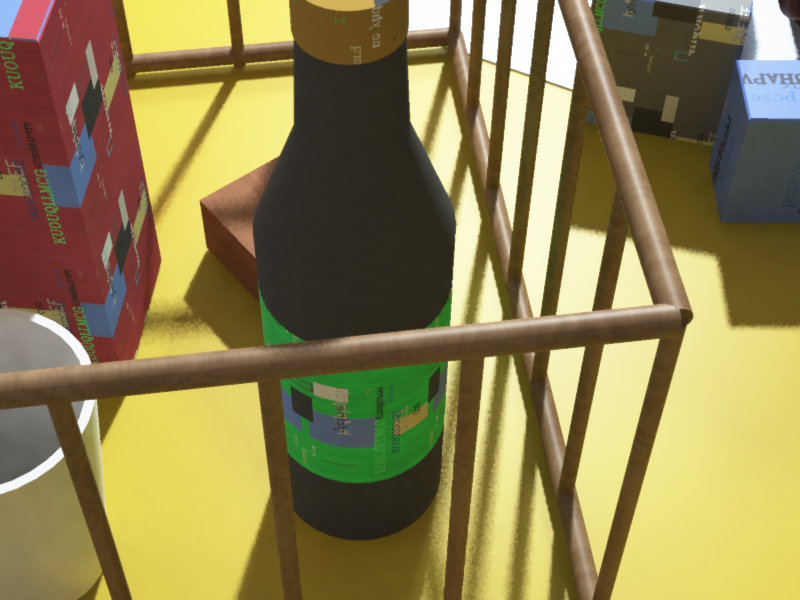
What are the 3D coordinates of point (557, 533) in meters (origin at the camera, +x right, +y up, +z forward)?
(0.057, -0.084, 0.511)

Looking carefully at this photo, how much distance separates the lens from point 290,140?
0.387m

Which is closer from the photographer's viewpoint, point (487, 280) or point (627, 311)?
point (627, 311)

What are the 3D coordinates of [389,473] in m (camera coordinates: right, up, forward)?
(-0.004, -0.058, 0.474)

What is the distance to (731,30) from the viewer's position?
1.896 ft

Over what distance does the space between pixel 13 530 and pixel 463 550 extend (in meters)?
0.136

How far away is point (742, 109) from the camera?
1.851ft

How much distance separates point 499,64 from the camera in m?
0.545

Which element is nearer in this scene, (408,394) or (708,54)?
(408,394)

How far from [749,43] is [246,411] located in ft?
1.010

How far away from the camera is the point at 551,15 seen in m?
0.462

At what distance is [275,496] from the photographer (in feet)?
1.264

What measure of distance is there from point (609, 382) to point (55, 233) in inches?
8.62

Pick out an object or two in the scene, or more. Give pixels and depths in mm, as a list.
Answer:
- bottle [356,270]: 393 mm

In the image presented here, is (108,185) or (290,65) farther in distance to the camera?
(290,65)

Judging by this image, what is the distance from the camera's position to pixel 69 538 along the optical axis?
0.454 metres

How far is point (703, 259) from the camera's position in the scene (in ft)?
1.940

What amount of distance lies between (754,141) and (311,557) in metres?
0.239
